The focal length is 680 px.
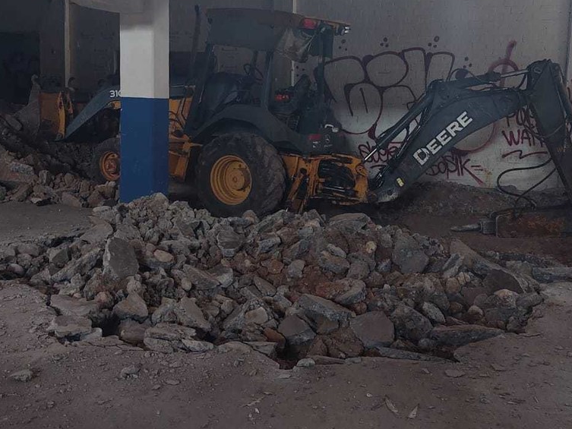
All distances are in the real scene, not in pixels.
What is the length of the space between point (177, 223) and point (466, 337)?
9.72 feet

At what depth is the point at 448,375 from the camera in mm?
4433

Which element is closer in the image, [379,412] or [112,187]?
[379,412]

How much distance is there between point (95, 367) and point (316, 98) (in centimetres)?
612

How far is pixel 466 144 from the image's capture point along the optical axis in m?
11.5

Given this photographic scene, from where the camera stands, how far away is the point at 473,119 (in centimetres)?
858

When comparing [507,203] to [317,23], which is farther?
[507,203]

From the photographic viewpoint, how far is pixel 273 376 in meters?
4.39

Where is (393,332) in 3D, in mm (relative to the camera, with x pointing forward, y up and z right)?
(4990, -850, 777)

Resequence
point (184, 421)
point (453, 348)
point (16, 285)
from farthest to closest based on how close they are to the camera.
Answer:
point (16, 285) → point (453, 348) → point (184, 421)

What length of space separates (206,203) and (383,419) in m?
6.06

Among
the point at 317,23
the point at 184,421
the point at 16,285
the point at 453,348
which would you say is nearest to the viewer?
the point at 184,421

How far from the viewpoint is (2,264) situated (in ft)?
21.2

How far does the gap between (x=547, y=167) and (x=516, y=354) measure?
710 cm

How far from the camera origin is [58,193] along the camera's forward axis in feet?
32.5

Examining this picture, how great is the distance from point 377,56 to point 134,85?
193 inches

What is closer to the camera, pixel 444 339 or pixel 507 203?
pixel 444 339

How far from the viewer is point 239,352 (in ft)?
15.4

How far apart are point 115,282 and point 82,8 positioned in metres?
10.3

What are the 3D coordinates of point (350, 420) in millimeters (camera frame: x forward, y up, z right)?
(3862, -1138, 357)

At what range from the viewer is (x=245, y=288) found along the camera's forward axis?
218 inches

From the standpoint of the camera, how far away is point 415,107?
900 cm

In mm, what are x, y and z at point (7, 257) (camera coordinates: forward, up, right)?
(6618, -410, -2712)
